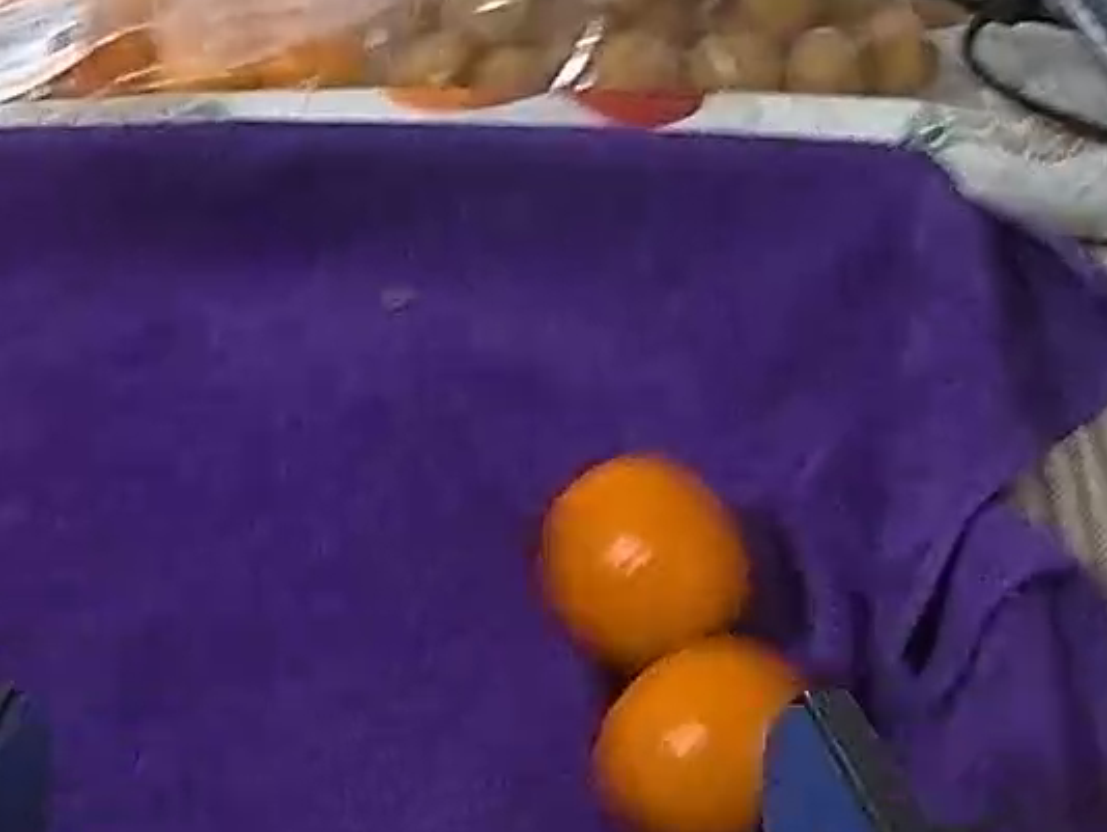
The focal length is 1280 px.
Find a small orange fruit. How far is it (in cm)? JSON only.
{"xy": [641, 552], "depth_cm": 19.9}
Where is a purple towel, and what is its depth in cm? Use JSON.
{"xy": [202, 438], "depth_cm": 26.9}
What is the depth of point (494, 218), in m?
0.29
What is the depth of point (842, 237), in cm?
26.0
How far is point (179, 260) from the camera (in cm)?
31.0
